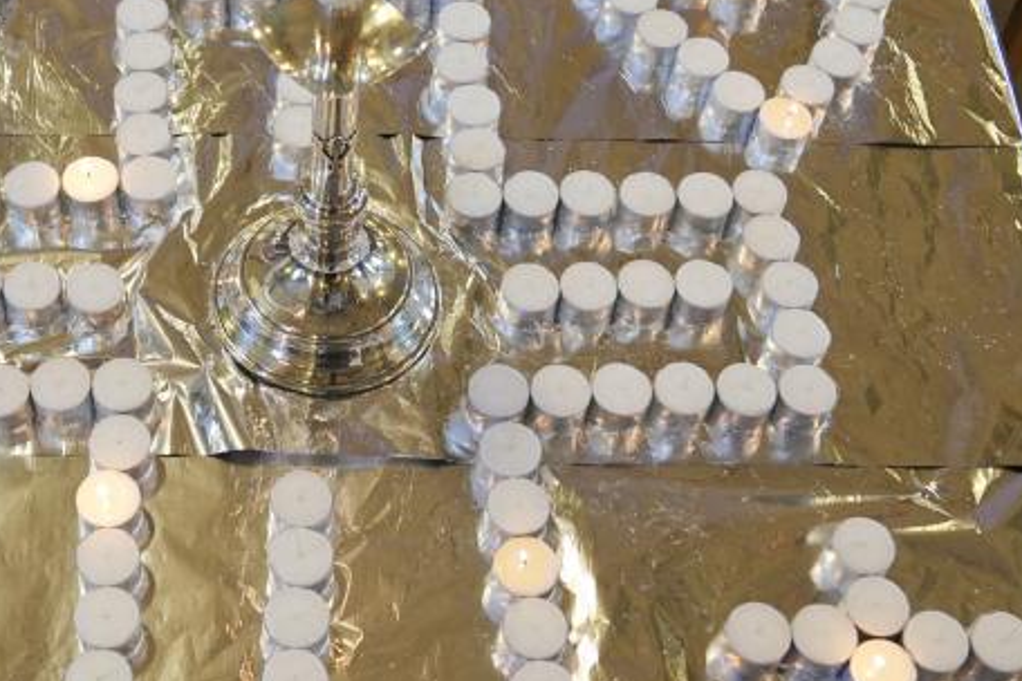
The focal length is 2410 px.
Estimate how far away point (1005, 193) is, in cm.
159.5
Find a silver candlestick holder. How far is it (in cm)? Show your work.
Pixel: (328, 234)
Edges: (319, 395), (337, 10)
Apparent span = sqrt((337 - 319)^2 + (395 - 10)^2) = 385 px
Real span: about 23.9 cm
Distance from the camera = focal length * real span / apparent span = 2410 * 23.9 / 385 = 149.6 cm
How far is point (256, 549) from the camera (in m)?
1.42
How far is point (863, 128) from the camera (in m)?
1.62
